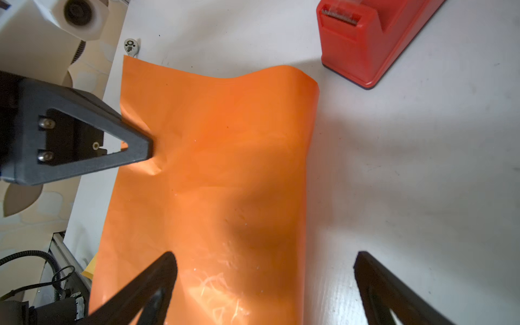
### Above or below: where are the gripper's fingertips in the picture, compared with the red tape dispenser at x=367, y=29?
below

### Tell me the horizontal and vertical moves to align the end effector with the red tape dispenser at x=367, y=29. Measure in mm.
right by 68 mm; up by 105 mm

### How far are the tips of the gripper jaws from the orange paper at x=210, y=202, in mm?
55 mm

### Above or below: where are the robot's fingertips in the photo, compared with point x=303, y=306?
above

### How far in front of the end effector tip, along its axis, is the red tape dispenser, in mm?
80 mm

